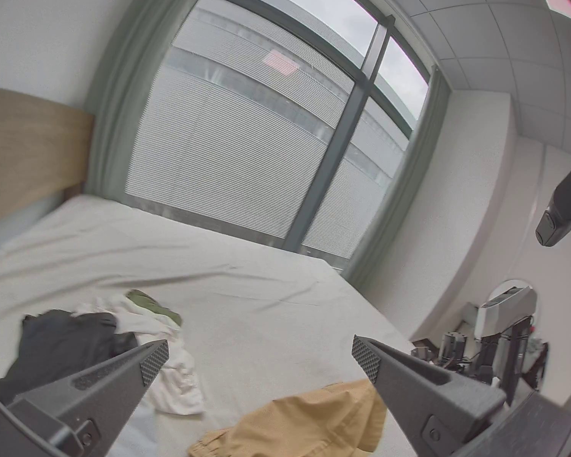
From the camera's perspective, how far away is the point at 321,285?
48.27 inches

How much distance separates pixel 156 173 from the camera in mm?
1094

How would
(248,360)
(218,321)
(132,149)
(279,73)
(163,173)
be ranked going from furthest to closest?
(279,73) > (163,173) > (132,149) > (218,321) > (248,360)

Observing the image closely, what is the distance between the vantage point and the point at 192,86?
102.6 centimetres

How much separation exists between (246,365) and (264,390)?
82mm

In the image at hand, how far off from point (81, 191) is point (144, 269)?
2.718 ft

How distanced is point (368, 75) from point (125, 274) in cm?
217.7

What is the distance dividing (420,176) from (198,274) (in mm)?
2377

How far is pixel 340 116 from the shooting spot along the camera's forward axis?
1.588 metres

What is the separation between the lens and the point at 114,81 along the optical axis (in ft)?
2.189

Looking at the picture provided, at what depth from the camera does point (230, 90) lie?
1144 mm

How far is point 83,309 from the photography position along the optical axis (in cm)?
27.8

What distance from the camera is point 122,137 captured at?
803 mm

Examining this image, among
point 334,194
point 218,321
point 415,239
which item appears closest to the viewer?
point 218,321

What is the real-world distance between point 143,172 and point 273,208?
100.6cm

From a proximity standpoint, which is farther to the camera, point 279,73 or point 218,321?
point 279,73

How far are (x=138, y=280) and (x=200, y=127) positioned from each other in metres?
1.058

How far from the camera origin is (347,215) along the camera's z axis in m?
1.880

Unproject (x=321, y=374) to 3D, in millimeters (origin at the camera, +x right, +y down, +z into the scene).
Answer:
(125, 449, 523)

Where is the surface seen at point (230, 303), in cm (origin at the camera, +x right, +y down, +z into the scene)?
(-19.2, 26.9, 65.2)

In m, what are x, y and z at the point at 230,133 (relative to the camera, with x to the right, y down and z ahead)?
(-0.359, -0.656, 1.249)

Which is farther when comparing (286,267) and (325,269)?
(325,269)

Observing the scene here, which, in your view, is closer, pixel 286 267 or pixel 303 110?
pixel 286 267
